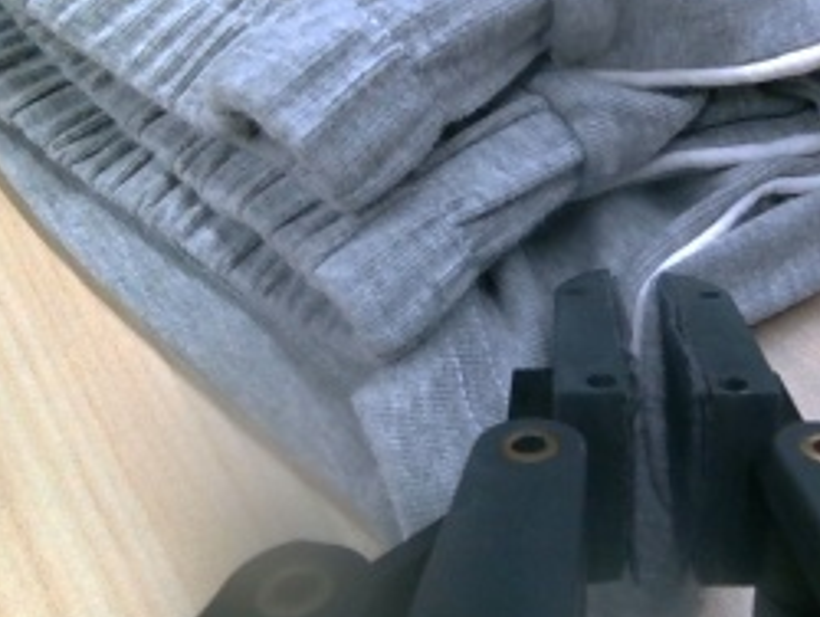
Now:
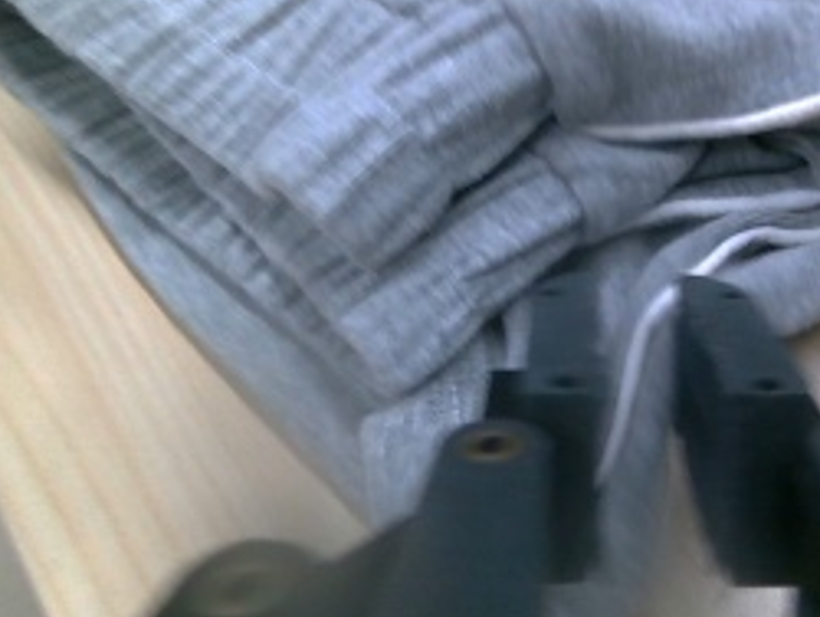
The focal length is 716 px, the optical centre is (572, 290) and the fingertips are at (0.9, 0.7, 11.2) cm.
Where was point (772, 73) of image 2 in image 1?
[781, 18]
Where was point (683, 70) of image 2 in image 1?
[692, 9]
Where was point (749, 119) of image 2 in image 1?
[757, 67]
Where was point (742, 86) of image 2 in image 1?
[750, 32]
